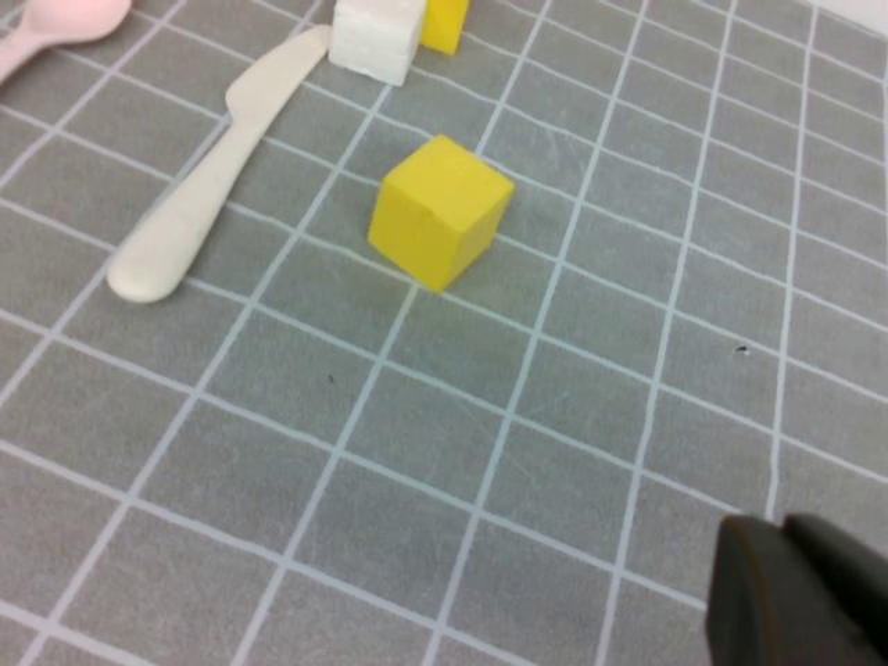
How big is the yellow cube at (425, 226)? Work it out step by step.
Physical size ≈ 4.9 cm
Opposite edges: (397, 266), (476, 157)
Size in pixels = √((476 - 397)² + (266 - 157)²) = 135 px
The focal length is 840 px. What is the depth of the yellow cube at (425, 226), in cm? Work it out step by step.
Depth = focal length · physical size / size in pixels = 840 · 4.9 / 135 = 30.5 cm
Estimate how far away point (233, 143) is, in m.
0.326
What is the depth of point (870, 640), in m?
0.085
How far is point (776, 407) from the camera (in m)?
0.324
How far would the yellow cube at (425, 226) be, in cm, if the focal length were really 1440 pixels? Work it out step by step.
Depth = focal length · physical size / size in pixels = 1440 · 4.9 / 135 = 52.3 cm
